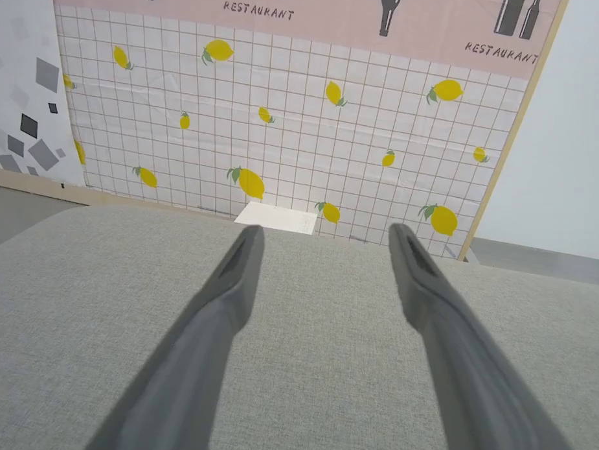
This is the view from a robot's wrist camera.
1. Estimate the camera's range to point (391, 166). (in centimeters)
~82.3 centimeters.
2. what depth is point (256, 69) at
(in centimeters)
~76.8 centimeters.
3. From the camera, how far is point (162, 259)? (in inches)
~14.2 inches.
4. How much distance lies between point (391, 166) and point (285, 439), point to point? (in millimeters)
~721 millimeters.
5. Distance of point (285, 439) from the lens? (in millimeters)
~213 millimeters.
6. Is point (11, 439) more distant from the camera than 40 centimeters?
No.
